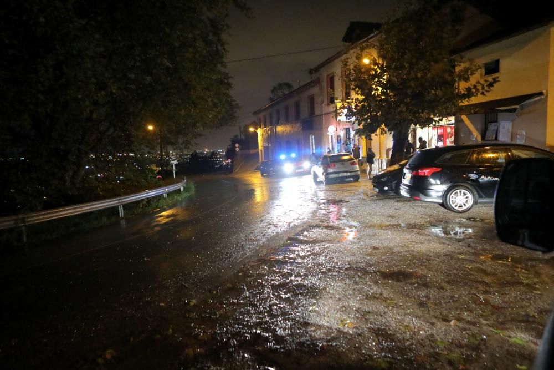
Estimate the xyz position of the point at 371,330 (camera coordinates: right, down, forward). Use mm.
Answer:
(976, 1506, 3658)

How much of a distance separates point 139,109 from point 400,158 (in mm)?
12083

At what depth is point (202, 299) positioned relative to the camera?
469 cm

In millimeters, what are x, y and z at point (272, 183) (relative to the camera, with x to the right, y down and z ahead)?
(-297, -70, 22344)

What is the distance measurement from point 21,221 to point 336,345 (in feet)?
26.9

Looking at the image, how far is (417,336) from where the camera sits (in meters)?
3.51

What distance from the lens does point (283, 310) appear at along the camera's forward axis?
421cm

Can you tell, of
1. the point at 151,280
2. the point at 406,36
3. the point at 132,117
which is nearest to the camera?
the point at 151,280

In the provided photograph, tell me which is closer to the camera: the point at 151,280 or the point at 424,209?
the point at 151,280

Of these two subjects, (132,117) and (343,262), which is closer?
(343,262)

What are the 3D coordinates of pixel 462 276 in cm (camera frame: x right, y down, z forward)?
(262, 129, 499)

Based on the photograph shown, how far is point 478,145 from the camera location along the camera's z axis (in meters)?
9.12

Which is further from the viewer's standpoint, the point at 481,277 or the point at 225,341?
the point at 481,277

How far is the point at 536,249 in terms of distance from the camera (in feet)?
5.98

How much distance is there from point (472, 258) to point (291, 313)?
3408mm

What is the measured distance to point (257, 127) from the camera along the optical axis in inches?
2168

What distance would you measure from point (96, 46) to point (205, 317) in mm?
8342

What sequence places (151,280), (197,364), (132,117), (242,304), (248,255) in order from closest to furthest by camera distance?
1. (197,364)
2. (242,304)
3. (151,280)
4. (248,255)
5. (132,117)

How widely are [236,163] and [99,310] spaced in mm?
47173

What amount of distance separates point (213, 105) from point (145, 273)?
29.0 ft

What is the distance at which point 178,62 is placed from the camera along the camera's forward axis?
11172 millimetres

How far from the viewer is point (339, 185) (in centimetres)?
1744

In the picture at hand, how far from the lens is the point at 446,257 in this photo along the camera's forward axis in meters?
5.86
